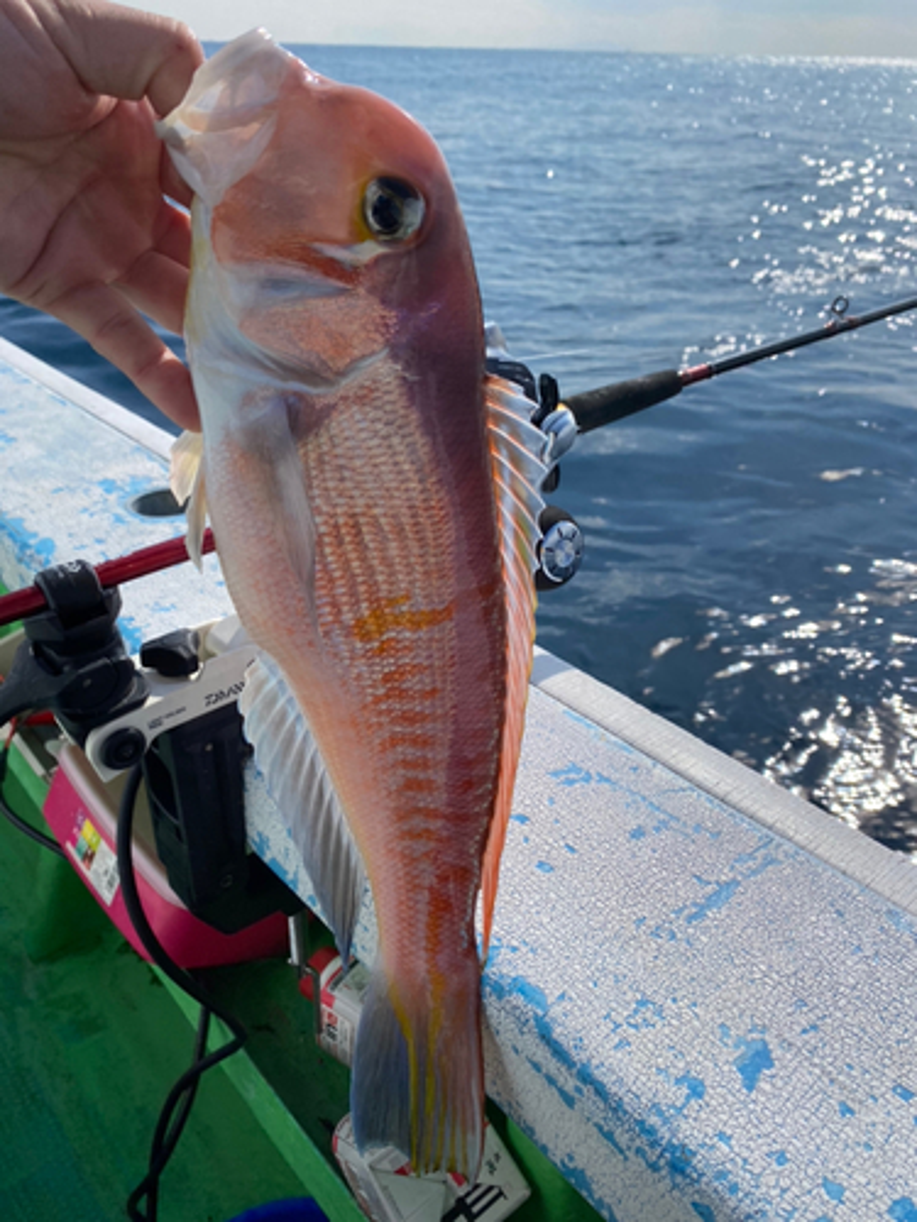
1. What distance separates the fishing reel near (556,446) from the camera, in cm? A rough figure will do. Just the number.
59
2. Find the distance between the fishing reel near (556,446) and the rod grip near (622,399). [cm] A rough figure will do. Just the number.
21
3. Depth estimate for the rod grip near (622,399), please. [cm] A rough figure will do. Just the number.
79
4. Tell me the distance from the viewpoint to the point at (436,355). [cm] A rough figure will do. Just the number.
34
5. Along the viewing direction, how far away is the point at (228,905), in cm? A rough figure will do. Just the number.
55
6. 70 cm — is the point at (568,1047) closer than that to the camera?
yes
